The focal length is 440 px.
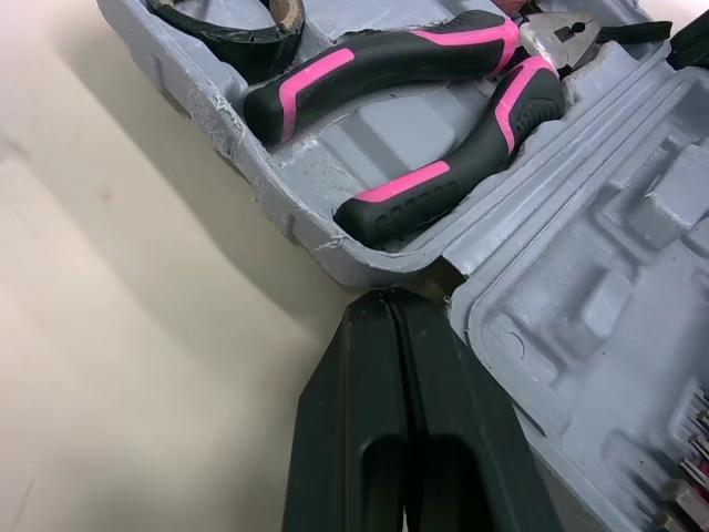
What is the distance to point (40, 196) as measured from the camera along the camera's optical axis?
0.322 feet

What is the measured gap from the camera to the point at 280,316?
0.097 meters

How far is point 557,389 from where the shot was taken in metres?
0.097

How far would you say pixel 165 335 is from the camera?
0.299 feet

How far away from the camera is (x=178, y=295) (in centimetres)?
9.5

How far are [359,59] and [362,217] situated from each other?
1.76 inches

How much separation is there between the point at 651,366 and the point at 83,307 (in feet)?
0.443

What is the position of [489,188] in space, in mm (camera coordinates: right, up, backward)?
(33, 19, -103)

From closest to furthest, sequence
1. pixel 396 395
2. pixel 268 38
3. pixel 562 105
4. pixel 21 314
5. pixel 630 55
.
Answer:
pixel 396 395 < pixel 21 314 < pixel 268 38 < pixel 562 105 < pixel 630 55

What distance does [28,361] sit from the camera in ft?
0.273

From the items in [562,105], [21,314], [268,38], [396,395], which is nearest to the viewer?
[396,395]

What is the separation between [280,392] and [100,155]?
73 mm

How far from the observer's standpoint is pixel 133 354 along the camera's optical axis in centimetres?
8.8

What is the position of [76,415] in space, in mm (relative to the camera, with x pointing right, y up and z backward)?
(-52, -28, -81)

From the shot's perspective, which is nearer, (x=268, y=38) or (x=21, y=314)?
(x=21, y=314)

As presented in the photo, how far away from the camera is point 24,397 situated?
0.081 meters

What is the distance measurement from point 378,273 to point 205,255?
1.64 inches

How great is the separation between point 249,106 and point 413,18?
74 millimetres

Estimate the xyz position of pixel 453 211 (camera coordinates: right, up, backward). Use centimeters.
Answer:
(2.3, 1.3, -9.8)

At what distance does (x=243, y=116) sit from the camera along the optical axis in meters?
0.100

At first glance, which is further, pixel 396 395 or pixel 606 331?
pixel 606 331

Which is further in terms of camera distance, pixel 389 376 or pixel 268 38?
pixel 268 38

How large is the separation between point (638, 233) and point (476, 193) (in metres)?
0.063
